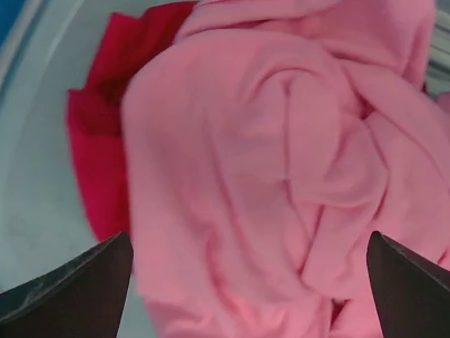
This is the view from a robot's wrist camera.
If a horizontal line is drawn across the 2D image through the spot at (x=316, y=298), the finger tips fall above it.
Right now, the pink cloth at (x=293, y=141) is 3.4 in from the gripper tips.
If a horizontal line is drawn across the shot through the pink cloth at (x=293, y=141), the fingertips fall below it.
